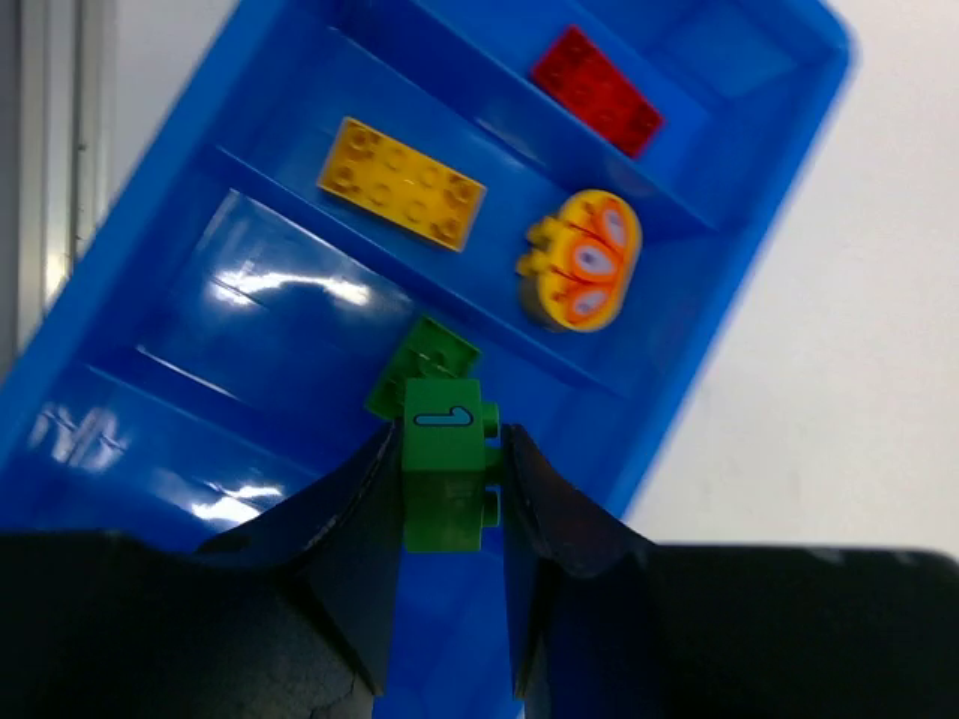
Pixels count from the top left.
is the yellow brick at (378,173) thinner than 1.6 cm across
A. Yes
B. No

B. No

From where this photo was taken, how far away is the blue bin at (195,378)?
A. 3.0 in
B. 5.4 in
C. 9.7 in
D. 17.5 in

C. 9.7 in

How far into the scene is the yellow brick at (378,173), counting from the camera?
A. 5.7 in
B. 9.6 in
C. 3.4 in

B. 9.6 in

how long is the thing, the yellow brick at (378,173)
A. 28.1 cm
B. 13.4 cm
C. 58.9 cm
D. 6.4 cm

D. 6.4 cm

